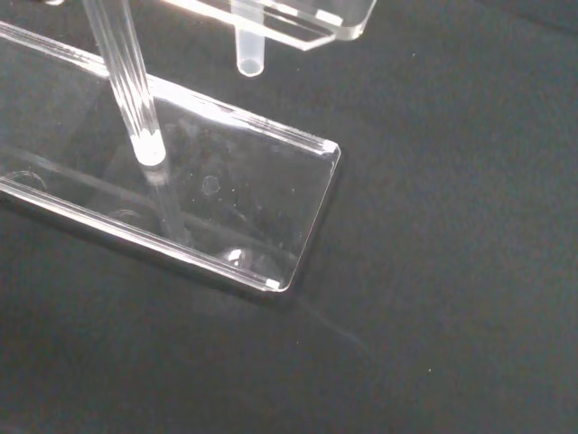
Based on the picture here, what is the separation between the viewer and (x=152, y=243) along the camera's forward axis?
29.7cm

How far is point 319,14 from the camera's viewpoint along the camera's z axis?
0.431 ft

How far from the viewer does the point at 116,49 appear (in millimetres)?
228

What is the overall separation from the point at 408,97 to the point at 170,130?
0.496 ft

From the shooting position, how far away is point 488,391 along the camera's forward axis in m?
0.283

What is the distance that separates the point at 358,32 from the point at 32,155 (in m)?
0.242

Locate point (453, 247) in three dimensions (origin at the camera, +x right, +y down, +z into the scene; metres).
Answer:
(0.092, 0.017, 0.314)

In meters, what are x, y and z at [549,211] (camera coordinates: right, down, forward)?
(0.152, -0.004, 0.329)

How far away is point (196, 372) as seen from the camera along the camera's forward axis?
273 millimetres

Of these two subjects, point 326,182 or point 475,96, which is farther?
point 475,96

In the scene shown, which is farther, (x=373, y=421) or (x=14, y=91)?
(x=14, y=91)

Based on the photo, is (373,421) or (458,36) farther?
(458,36)

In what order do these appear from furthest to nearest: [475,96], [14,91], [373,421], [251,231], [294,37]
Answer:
[475,96], [14,91], [251,231], [373,421], [294,37]

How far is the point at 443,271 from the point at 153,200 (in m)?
0.166

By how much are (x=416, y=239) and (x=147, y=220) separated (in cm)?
15.0

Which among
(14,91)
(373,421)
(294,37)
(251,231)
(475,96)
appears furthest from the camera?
(475,96)

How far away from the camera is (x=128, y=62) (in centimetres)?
23.8

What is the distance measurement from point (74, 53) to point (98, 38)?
0.137m

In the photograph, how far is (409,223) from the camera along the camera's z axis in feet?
1.041

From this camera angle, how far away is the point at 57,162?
311 millimetres

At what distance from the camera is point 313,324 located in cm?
28.8

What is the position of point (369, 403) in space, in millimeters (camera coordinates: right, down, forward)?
(39, 92, 275)

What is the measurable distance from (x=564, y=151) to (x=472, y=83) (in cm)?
7.1
